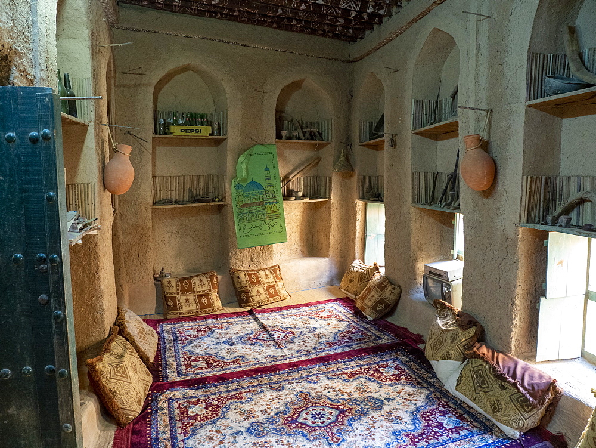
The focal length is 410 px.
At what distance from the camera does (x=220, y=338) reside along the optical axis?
14.4 feet

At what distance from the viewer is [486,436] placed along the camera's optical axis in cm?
281

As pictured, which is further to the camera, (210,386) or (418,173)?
(418,173)

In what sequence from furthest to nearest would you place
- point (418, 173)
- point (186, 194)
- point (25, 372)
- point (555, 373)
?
point (186, 194) → point (418, 173) → point (555, 373) → point (25, 372)

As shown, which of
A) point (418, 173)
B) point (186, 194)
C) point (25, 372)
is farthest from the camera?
point (186, 194)

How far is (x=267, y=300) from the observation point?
5398 millimetres

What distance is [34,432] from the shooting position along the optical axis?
5.31 feet

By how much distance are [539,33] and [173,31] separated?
3.94 metres

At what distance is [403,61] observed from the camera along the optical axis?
479 cm

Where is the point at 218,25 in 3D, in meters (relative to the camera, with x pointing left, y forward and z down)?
(1.01, 5.20, -2.52)

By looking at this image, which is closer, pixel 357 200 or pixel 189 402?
pixel 189 402

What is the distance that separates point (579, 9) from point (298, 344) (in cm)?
373

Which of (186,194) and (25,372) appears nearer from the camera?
(25,372)

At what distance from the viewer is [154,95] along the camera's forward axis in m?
5.38

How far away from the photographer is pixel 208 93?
18.6 ft

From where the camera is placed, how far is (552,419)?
9.33ft

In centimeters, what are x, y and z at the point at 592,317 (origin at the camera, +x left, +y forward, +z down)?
(-228, 316, 72)

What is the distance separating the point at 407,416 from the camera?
3047mm

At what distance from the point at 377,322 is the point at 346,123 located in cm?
298

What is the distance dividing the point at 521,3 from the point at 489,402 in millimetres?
2963

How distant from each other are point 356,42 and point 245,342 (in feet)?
14.5

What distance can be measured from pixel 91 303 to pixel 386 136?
3731mm

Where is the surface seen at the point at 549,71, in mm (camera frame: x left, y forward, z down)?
(-1876, 3045, -1139)
